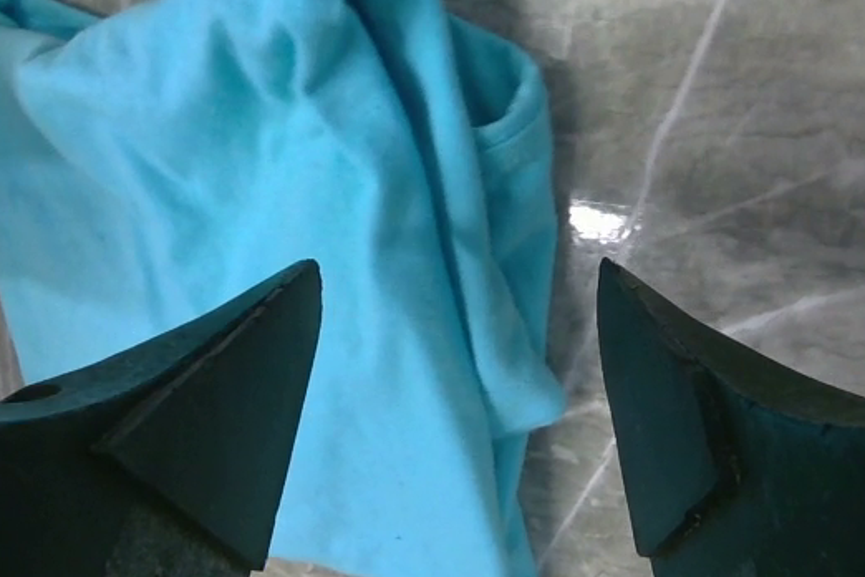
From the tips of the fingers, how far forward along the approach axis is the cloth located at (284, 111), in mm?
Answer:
The cloth located at (284, 111) is 43 mm ahead.
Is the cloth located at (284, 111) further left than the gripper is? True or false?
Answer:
true
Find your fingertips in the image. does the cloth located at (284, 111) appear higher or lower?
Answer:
The cloth located at (284, 111) is higher in the image.
